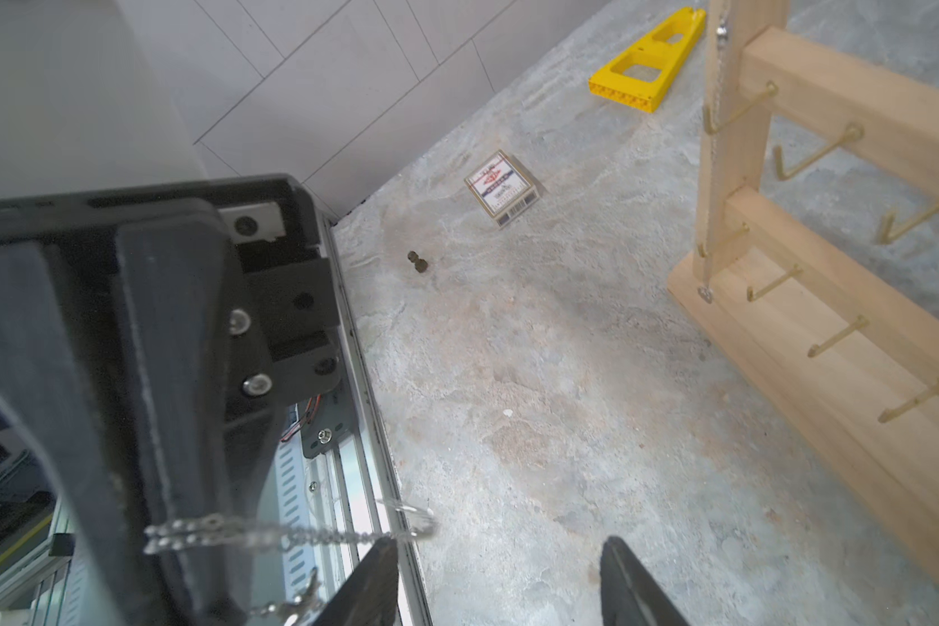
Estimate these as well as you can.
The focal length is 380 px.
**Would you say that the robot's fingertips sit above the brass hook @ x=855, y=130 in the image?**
No.

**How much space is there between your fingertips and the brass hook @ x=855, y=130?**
I'd put it at 191 mm.

